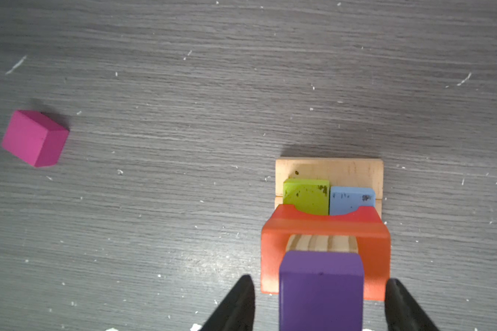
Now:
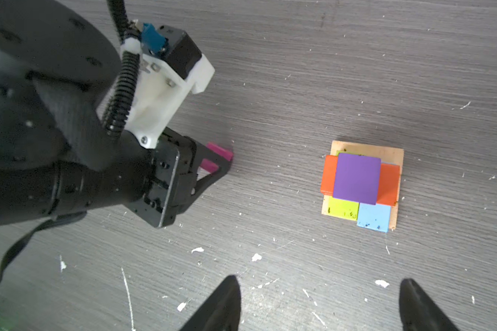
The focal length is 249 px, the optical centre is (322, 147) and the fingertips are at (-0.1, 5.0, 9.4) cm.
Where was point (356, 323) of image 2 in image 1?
out of view
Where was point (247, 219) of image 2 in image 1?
[172, 281]
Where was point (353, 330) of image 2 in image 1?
out of view
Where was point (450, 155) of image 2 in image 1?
[446, 156]
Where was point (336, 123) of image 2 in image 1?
[279, 126]
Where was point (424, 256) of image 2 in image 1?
[416, 293]
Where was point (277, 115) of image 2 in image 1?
[184, 122]
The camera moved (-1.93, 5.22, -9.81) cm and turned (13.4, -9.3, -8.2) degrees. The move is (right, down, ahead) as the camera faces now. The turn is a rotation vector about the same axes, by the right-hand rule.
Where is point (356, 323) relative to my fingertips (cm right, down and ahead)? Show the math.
Match in image 1: out of view, so can't triangulate
Depth by eye ≈ 24.7 cm
Right of the camera ≈ 3.4 cm
Down from the camera ≈ 16.4 cm
From the fingertips = (right, down, depth) − fingertips = (3.4, 16.4, 24.7) − (-0.1, 5.0, 9.4) = (3.5, 11.4, 15.3) cm
Between the fingers? no
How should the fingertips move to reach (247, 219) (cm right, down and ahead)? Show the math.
Match in image 1: (172, 281)
Lens distortion: small
Without the rotation = (172, 281) rotated by (-13.4, 9.3, 8.2) degrees = (183, 327)
Shift in y = 327 − 219 = 108 px
Pixels from centre = 327 − 147 = 180 px
Depth = (focal length × move down − pixels from centre × move ahead) ÷ shift = (249 × 5.22 − 180 × (-9.81)) ÷ 108 = (1299.78 − (-1765.8)) ÷ 108 = 3065.58 ÷ 108 = 28.4 cm
Right of the camera ≈ -8.5 cm
Down from the camera ≈ 7.7 cm
From the fingertips = (right, down, depth) − fingertips = (-8.5, 7.7, 28.4) − (-0.1, 5.0, 9.4) = (-8.4, 2.7, 19.0) cm
Between the fingers? no
